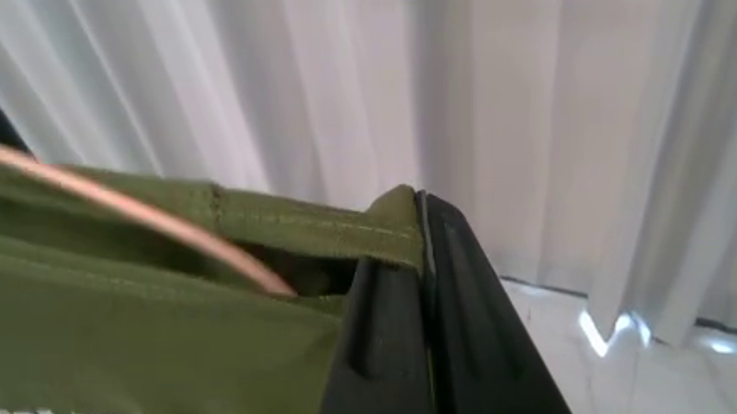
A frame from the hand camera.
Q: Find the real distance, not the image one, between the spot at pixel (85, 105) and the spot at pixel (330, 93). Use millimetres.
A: 748
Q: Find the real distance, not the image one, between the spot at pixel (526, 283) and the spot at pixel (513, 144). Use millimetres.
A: 428
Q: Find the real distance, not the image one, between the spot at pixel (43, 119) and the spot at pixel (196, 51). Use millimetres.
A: 666
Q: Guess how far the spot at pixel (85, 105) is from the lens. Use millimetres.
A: 1522
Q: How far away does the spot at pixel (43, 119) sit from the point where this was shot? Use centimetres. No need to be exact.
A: 167
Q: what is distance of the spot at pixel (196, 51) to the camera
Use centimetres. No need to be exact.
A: 135
